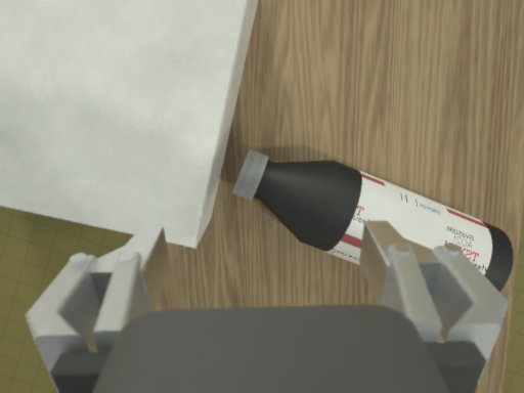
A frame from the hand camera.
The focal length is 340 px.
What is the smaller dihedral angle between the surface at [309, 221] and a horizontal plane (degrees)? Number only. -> 33
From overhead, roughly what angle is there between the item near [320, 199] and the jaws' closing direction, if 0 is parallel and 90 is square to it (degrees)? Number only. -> 24
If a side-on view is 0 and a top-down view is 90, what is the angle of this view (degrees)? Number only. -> 79
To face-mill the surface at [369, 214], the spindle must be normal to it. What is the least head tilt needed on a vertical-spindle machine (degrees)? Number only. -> 15
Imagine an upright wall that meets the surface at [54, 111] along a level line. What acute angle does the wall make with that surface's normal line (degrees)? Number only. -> 0
